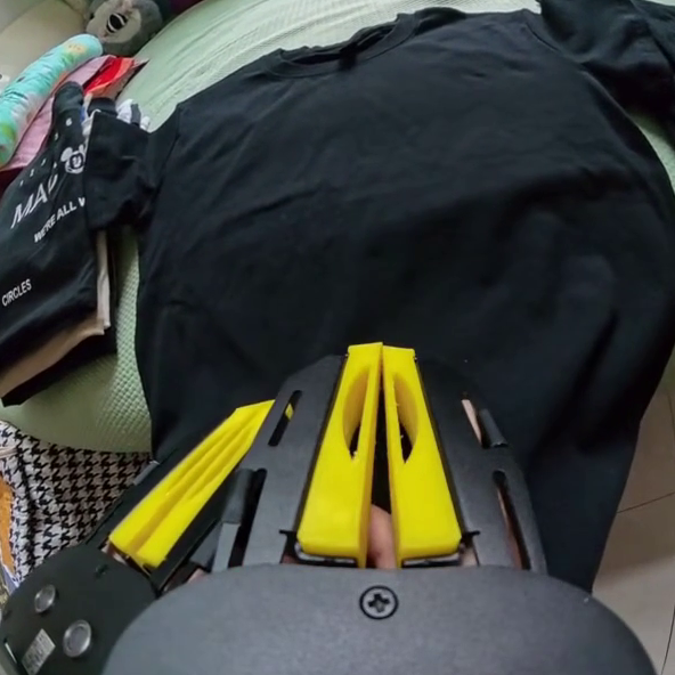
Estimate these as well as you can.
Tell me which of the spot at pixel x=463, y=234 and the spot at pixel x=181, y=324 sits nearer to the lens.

the spot at pixel x=463, y=234

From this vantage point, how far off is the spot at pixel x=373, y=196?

24.7 cm

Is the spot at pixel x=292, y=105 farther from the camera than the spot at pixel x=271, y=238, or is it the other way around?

the spot at pixel x=292, y=105

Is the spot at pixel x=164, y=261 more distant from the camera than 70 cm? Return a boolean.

false

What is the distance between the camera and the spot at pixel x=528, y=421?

16.4 cm

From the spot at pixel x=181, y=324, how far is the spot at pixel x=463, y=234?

26.7 cm

